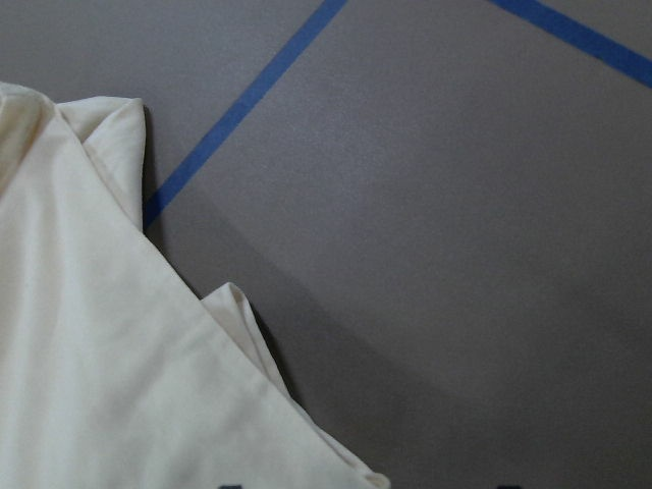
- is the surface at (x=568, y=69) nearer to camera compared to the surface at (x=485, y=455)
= no
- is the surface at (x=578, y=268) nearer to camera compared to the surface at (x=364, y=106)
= yes
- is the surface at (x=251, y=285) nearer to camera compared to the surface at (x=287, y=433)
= no
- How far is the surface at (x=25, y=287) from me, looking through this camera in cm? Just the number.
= 22.0
